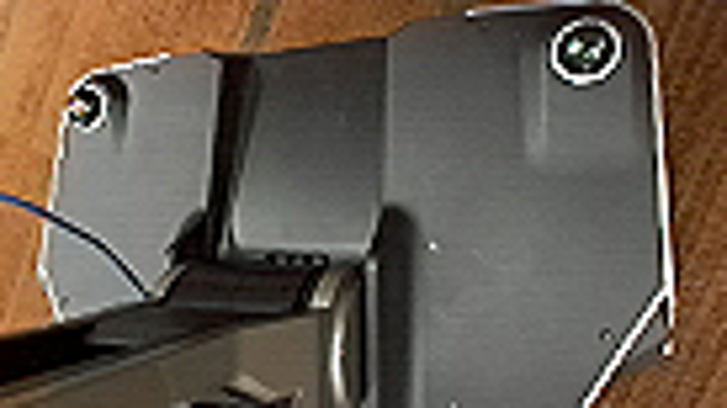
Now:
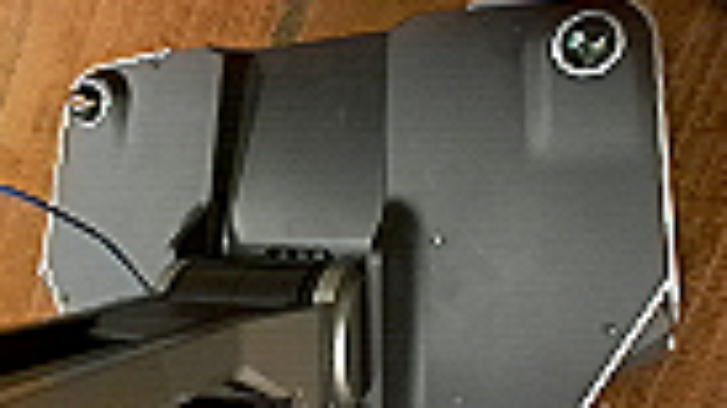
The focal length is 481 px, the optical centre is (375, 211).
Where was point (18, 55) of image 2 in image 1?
[5, 39]
